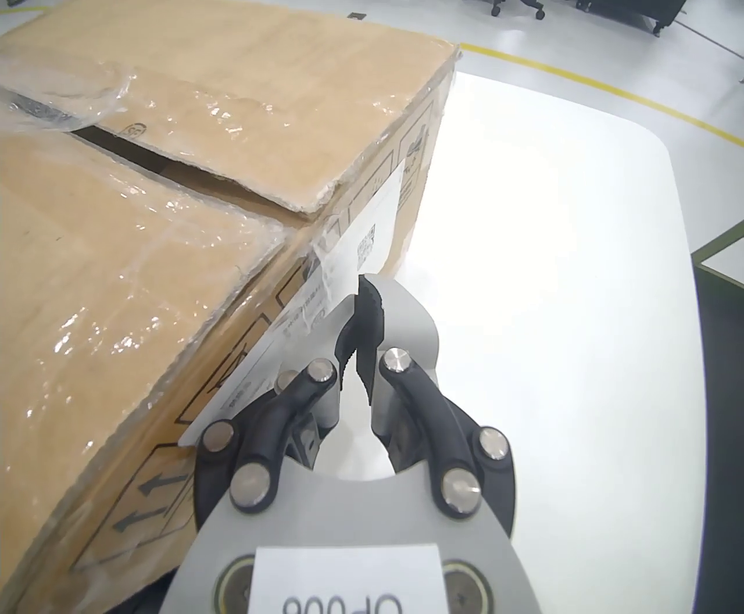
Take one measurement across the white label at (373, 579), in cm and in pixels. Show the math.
True span ≈ 3.3 cm
Endpoints: (252, 579), (443, 579)
Span in pixels = 443 − 252 = 191 px
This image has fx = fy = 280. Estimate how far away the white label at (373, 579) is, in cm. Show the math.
Distance = focal length × true span ÷ span in pixels = 280 × 3.3 ÷ 191 = 4.8 cm
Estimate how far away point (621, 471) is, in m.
0.184
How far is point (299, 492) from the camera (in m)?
0.058
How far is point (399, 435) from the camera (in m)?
0.083
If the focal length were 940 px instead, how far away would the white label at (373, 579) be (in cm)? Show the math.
Distance = focal length × true span ÷ span in pixels = 940 × 3.3 ÷ 191 = 16.2 cm
